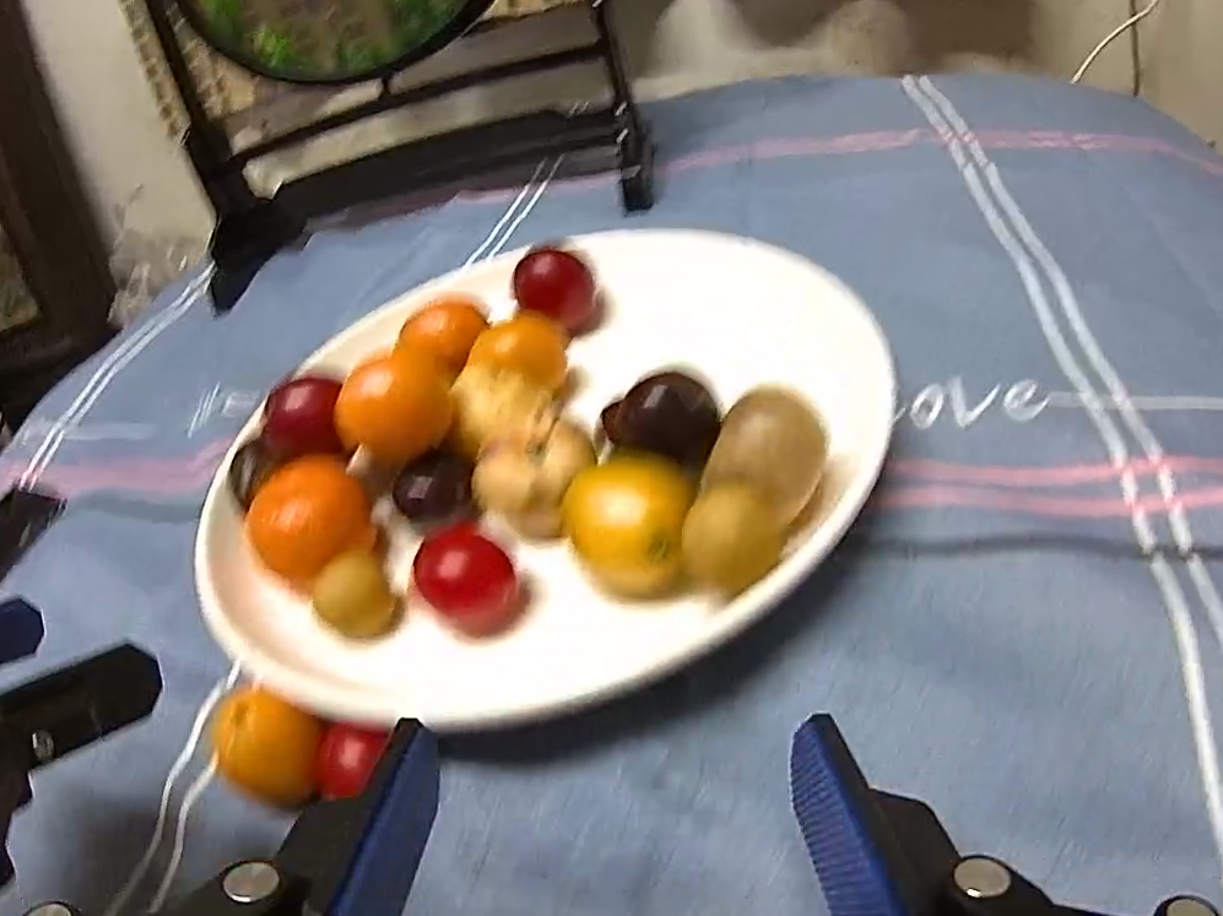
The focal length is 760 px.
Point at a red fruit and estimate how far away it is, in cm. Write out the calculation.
Position in the image: (463, 574)
Endpoints: (425, 539), (511, 617)
Size in the image = sqrt((511 - 425)**2 + (617 - 539)**2) = 116 px
Actual size ~ 3.4 cm
Depth = focal length * actual size / size in the image = 760 * 3.4 / 116 = 22.3 cm
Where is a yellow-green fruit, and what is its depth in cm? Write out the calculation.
Position in the image: (736, 535)
Endpoints: (703, 492), (752, 584)
Size in the image = sqrt((752 - 703)**2 + (584 - 492)**2) = 104 px
Actual size ~ 2.6 cm
Depth = focal length * actual size / size in the image = 760 * 2.6 / 104 = 19.0 cm
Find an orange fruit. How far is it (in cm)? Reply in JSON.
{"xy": [313, 513], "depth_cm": 23.2}
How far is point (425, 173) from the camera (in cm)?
51.3
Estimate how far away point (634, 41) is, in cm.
96.1
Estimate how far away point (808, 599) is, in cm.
21.1
